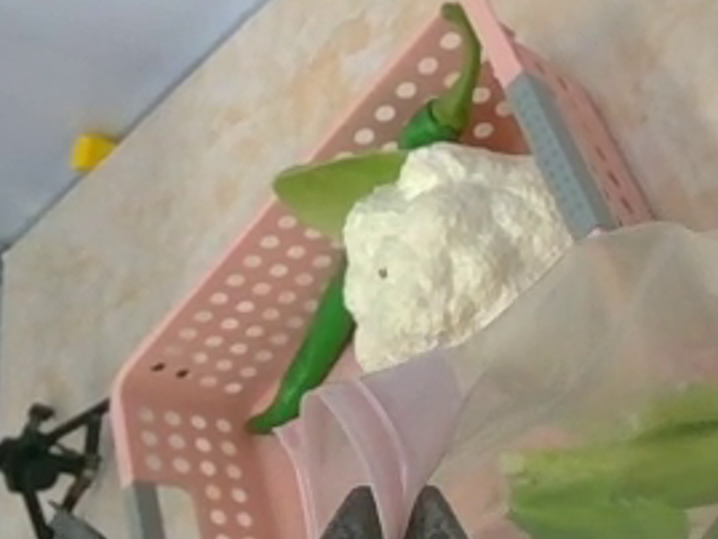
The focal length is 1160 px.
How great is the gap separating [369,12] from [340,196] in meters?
0.226

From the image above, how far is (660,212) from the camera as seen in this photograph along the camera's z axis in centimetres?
47.0

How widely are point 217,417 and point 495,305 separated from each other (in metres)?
0.244

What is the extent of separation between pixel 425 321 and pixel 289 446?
0.625ft

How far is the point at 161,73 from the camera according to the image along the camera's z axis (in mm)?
880

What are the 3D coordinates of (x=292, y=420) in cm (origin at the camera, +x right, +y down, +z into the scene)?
(-3.4, 8.0, 61.0)

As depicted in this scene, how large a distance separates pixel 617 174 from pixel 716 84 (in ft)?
0.175

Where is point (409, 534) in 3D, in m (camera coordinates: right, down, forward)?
(0.006, 0.029, 0.126)

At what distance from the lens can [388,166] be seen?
18.87 inches

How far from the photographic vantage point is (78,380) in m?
0.846

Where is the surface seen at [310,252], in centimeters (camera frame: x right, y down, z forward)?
(-2.2, -0.8, 56.6)

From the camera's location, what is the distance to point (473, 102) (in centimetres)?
51.9

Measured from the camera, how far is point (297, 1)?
73.9 cm

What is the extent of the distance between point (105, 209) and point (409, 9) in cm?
33.6

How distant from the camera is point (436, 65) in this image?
499mm

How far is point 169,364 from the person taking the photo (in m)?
0.604

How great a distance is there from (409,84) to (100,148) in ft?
1.549

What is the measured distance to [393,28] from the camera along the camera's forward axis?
2.135 ft
